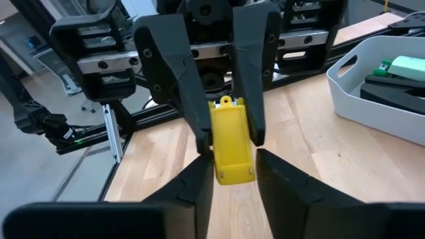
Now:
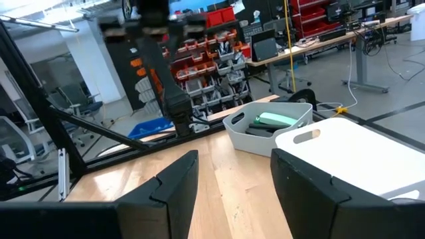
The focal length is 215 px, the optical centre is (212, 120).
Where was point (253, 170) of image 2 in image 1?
[384, 164]
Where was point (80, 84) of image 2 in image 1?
[118, 5]
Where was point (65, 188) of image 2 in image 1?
[117, 149]
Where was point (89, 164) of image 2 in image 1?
[138, 120]
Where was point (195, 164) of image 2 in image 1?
on the gripper
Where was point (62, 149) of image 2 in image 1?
[106, 105]
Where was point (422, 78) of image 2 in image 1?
out of view
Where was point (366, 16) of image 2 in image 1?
out of view
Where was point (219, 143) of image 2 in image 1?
[307, 100]
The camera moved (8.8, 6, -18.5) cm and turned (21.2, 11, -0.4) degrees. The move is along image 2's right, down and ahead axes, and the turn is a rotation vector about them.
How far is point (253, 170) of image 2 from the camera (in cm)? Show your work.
Match in image 1: (384, 164)
Lens distortion: small
Corrected for the turn = (384, 164) rotated by (-21.2, -11, 0.4) degrees = (343, 247)
Parallax in x = 343 - 253 = 90 px
Pixels from centre = 343 - 212 = 131 px
Depth = (focal length * move right - pixels from centre * move ahead) / parallax = (215 * 8.8 - 131 * (-18.5)) / 90 = (1892 - (-2423.5)) / 90 = 4315.5 / 90 = 48.0 cm
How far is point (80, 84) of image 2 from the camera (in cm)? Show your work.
Match in image 1: (118, 5)
Lens distortion: small
Corrected for the turn = (118, 5) rotated by (-21.2, -11, 0.4) degrees = (80, 87)
Parallax in y = 87 - 84 = 3 px, too small to triangulate
Estimated depth ≈ 454.5 cm
